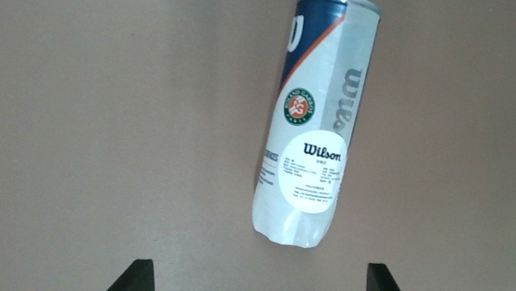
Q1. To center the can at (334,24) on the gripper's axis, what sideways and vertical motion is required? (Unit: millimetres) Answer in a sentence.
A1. Move the gripper 51 mm right and 146 mm up.

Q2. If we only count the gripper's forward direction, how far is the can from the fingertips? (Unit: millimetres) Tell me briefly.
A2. Something like 132 mm.

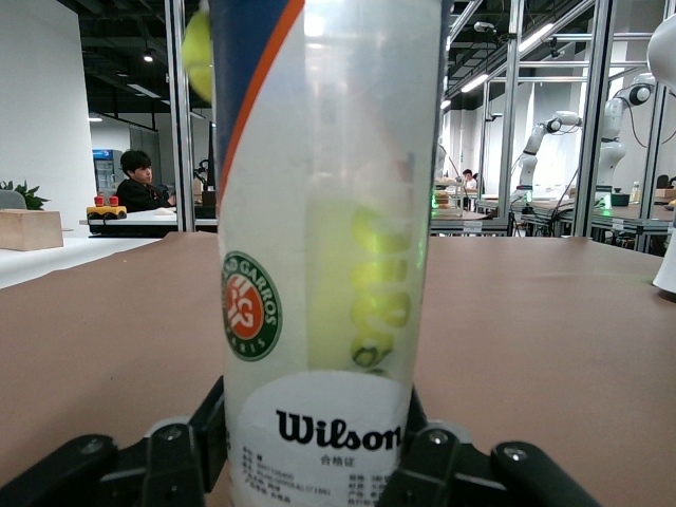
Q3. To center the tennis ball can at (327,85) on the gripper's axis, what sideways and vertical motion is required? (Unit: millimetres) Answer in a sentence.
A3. Move the gripper 8 mm right and 106 mm up.

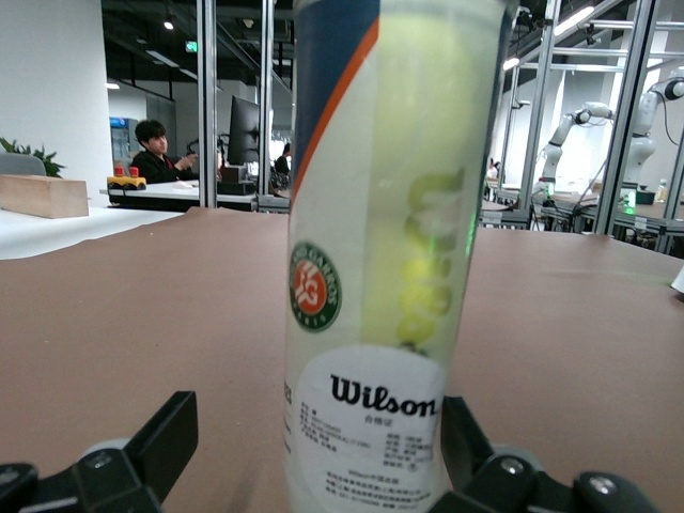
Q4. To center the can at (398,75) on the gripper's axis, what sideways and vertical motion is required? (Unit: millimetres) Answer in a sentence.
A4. Move the gripper 25 mm right and 117 mm up.

